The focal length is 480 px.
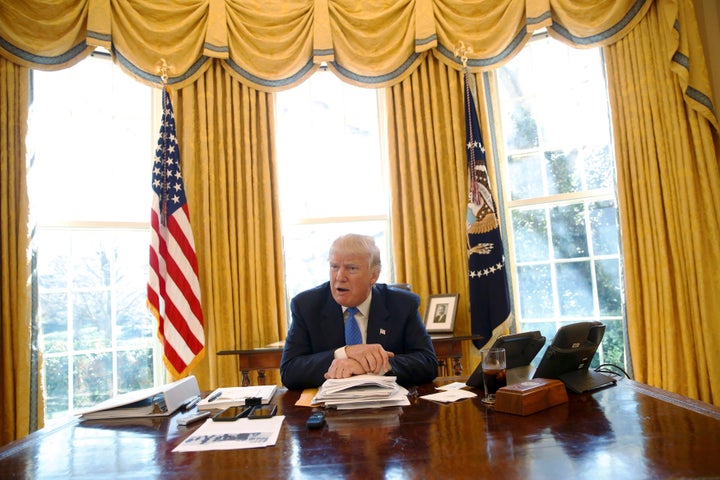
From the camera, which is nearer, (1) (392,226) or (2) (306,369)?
(2) (306,369)

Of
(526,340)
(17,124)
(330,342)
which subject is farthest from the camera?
(17,124)

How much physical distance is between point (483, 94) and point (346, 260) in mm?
2214

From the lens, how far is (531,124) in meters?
3.64

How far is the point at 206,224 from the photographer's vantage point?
336cm

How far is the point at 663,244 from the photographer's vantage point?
3043mm

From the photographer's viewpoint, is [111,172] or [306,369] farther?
[111,172]

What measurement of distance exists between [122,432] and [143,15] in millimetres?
3071

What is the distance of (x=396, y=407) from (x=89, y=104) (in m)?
3.27

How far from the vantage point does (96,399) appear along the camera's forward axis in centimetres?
324

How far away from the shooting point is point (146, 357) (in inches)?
133

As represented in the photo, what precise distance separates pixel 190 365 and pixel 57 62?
7.09 feet

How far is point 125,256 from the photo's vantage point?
11.2ft

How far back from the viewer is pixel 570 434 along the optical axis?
3.40 feet

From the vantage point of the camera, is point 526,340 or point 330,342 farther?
point 330,342

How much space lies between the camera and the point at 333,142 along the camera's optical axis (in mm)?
3801

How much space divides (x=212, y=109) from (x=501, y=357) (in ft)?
9.35

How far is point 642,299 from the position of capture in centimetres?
312

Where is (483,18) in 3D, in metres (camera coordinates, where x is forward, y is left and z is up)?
(3.46, -0.89, 1.59)

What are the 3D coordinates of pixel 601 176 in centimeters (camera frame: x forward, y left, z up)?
(346, -173, 46)

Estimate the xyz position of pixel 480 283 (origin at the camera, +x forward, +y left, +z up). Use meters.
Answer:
(3.27, -0.82, -0.30)

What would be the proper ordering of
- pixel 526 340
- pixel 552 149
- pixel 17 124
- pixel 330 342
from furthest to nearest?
pixel 552 149, pixel 17 124, pixel 330 342, pixel 526 340

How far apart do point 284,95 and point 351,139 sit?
0.63 m
